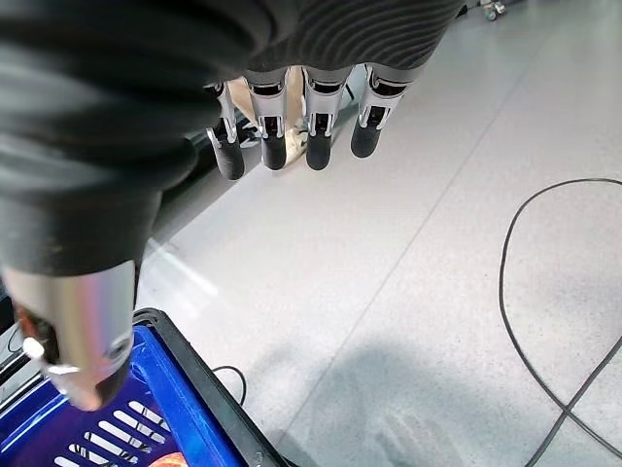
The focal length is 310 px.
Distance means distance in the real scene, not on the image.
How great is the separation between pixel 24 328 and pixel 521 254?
0.779 metres

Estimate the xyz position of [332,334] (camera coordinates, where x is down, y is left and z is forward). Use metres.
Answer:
(0.192, -0.081, 0.683)

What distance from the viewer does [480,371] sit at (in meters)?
0.528

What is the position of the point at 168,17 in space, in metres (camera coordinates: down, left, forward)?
(-0.033, 0.018, 0.044)

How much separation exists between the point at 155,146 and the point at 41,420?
0.354 m

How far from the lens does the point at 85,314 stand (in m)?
0.063

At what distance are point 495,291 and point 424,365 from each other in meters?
0.209

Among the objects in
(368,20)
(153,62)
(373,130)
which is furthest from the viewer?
(373,130)

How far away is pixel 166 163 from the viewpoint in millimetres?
56

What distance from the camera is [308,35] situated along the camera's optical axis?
75 millimetres

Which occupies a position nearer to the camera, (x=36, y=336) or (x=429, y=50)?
(x=36, y=336)

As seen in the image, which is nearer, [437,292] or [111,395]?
[111,395]

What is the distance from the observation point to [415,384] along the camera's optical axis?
551mm

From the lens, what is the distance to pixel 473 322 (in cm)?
58.3

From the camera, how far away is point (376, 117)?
151 mm

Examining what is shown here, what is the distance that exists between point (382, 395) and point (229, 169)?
535mm

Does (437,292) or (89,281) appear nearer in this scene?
(89,281)

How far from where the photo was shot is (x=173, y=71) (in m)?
0.050

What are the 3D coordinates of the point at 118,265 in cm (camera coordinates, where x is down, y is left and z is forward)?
(0.3, 3.6, 6.2)

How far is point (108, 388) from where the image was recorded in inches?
3.17

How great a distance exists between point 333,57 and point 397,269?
2.266ft

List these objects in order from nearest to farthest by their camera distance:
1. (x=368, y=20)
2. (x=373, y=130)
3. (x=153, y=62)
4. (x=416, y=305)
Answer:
(x=153, y=62) < (x=368, y=20) < (x=373, y=130) < (x=416, y=305)
